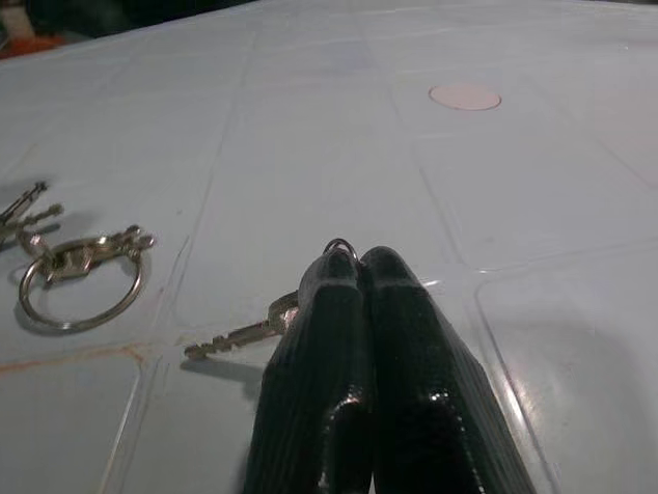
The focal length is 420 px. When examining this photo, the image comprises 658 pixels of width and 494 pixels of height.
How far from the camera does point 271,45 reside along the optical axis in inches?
15.82

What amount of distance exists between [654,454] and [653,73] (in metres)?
0.327

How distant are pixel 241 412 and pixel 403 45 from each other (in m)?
0.372

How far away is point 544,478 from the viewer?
0.107 meters

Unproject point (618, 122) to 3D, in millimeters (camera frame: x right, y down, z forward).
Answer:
(179, -77, 259)

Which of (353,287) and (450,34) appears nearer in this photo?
(353,287)

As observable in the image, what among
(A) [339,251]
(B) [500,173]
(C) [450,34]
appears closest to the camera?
(A) [339,251]

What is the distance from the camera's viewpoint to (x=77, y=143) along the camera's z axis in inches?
9.86

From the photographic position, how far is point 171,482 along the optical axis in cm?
10.7

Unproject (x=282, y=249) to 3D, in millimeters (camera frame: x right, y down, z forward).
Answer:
(-19, 1, 173)

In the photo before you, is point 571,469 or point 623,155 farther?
point 623,155

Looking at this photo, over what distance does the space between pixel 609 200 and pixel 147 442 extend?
212mm

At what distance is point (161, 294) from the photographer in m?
0.155

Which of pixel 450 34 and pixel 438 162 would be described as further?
pixel 450 34

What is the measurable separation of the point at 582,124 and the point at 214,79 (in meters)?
0.264

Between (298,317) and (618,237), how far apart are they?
165mm

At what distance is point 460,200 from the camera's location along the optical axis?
0.198 metres

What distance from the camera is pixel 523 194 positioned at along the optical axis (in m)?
0.202

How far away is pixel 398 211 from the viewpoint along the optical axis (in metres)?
0.193

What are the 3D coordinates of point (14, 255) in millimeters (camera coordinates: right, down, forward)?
(-130, 4, 173)

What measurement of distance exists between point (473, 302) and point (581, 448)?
5.3 cm

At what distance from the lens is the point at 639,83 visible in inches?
12.11

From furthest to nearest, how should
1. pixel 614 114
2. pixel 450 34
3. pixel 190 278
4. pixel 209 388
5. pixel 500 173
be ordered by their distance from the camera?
pixel 450 34 > pixel 614 114 > pixel 500 173 > pixel 190 278 > pixel 209 388
